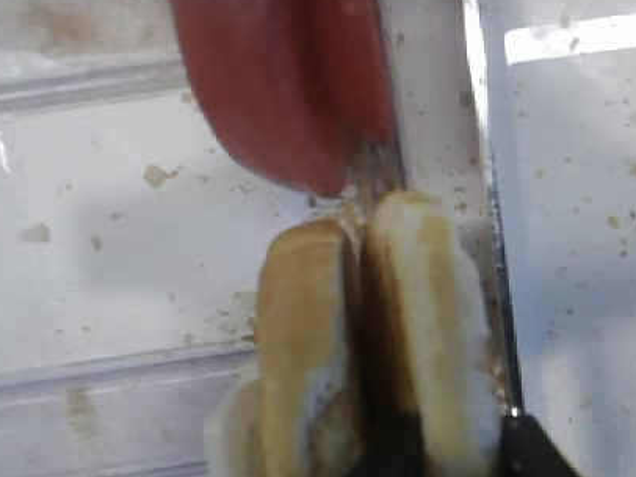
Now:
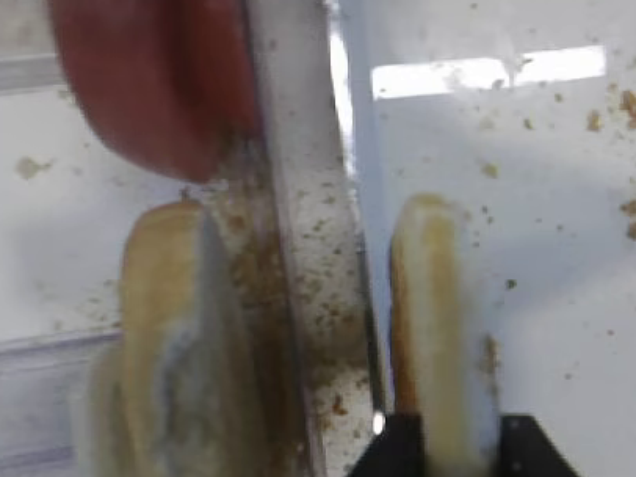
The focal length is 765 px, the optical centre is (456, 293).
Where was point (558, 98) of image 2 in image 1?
out of view
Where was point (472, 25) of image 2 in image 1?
[622, 8]
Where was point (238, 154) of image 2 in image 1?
[366, 158]
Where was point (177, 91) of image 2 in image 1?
[311, 103]
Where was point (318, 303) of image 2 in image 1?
hidden
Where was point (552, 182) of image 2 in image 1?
out of view
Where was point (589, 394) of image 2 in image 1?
out of view
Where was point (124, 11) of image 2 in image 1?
[256, 18]
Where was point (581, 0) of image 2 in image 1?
out of view
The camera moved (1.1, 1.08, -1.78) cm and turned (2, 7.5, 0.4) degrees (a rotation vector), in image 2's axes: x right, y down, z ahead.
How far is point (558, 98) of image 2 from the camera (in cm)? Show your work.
Match in image 1: out of view, so can't triangulate
Depth ~ 22.0 cm
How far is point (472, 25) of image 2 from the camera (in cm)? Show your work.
Match in image 1: (622, 8)
Lens distortion: small
Without the rotation = (622, 8) rotated by (-2, -7.5, -0.4) degrees = (516, 42)
Parallax in x = 516 - 472 = 44 px
Pixels from centre = 516 - 456 = 60 px
Depth = (focal length * move right - pixels from centre * move ahead) / parallax = (765 * 1.1 - 60 * (-1.78)) / 44 = (841.5 - (-106.8)) / 44 = 948.3 / 44 = 21.6 cm
